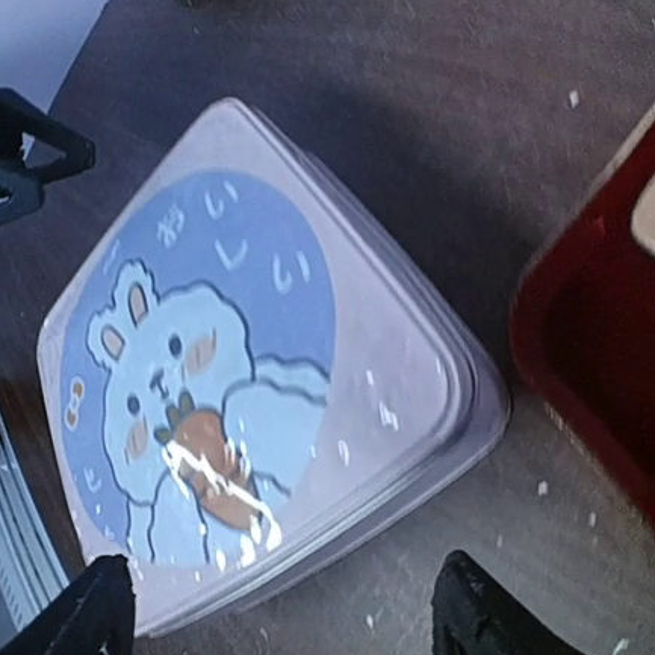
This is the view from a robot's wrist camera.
Given that the red tray at (630, 342) won't move, must the lid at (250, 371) go left or right to reach it?
right

The gripper should steer clear of the red tray at (630, 342). Does that mean moving down or up in the image?
down

